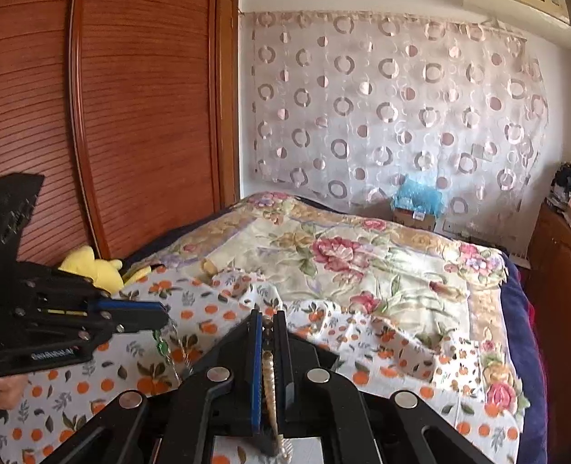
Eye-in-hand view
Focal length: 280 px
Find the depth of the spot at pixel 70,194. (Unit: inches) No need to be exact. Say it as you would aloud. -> Twenty-nine inches
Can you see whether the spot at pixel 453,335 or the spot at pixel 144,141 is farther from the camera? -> The spot at pixel 144,141
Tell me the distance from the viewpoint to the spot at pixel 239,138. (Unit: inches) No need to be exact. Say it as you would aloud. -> Ninety-one inches
